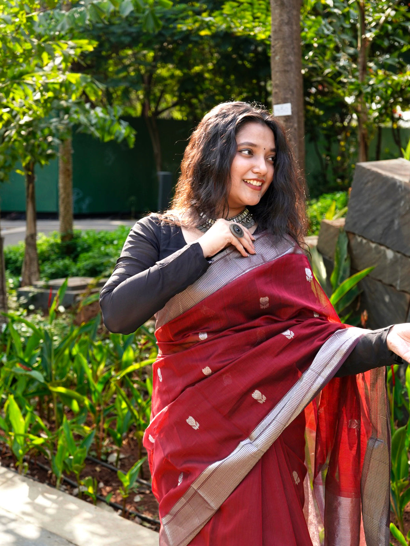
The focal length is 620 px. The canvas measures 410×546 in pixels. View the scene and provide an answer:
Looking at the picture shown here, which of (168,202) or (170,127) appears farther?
(170,127)

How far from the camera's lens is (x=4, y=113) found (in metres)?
3.74

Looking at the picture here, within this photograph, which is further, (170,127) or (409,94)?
(170,127)

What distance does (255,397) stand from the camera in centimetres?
170

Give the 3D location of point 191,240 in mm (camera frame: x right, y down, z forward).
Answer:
(-40, -98, 1848)

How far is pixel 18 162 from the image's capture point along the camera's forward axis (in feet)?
48.5

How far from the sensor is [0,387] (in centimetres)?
339

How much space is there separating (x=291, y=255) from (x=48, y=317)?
4.33 metres

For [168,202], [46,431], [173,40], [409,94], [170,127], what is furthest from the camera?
[170,127]

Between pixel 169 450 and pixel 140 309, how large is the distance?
44 centimetres

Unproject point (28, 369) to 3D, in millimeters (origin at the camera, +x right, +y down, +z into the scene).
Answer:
(-981, 537, 3436)

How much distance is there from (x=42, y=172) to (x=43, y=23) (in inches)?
498

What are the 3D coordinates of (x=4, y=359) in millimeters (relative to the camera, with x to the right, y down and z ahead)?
(-1187, 512, 3660)

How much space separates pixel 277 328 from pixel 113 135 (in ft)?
10.4

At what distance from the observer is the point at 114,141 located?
15398 mm

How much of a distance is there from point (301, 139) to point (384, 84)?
207 centimetres

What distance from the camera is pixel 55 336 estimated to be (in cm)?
459

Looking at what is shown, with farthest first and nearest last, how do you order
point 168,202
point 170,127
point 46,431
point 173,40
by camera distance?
1. point 170,127
2. point 173,40
3. point 46,431
4. point 168,202

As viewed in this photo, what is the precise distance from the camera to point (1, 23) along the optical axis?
3570 mm

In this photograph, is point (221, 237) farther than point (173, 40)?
No

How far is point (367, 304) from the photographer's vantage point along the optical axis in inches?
143

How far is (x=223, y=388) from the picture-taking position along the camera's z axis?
1691 mm

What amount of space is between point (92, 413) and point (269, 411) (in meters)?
1.71
